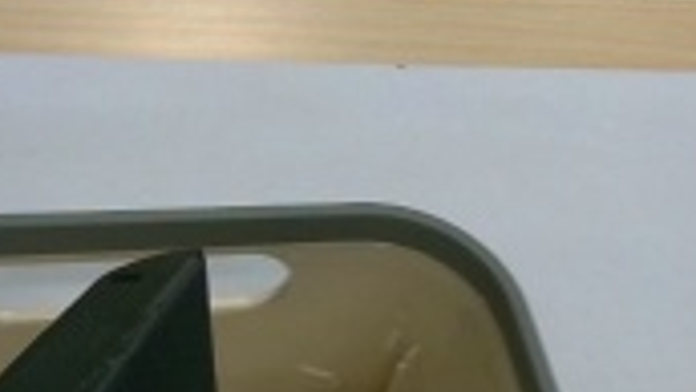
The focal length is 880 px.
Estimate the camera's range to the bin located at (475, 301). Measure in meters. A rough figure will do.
0.24
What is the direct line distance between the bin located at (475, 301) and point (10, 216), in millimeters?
123
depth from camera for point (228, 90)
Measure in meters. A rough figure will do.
0.40
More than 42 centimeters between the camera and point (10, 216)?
No.
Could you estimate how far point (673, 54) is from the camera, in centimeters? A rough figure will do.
50
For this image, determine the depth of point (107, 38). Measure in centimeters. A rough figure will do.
44
